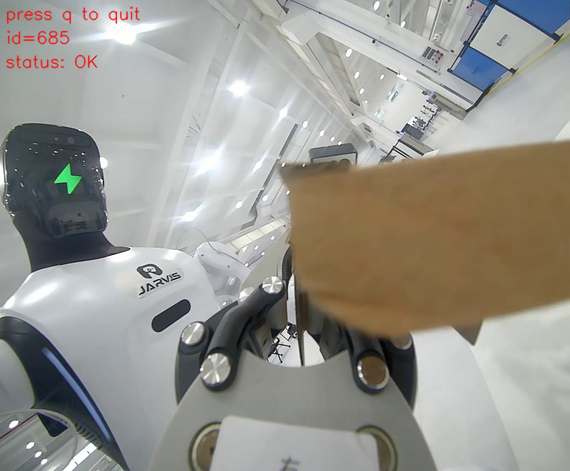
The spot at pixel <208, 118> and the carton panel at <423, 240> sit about 4.52 m from each other.
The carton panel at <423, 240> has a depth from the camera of 0.07 m.
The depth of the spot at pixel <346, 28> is 3.69 m.
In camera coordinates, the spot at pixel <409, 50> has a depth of 3.96 m.
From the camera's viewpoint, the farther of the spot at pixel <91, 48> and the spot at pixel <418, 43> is the spot at pixel <418, 43>.
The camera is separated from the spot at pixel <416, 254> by 0.07 m.
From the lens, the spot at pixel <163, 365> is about 0.28 m away.
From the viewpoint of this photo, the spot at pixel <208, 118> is 3.81 m away.
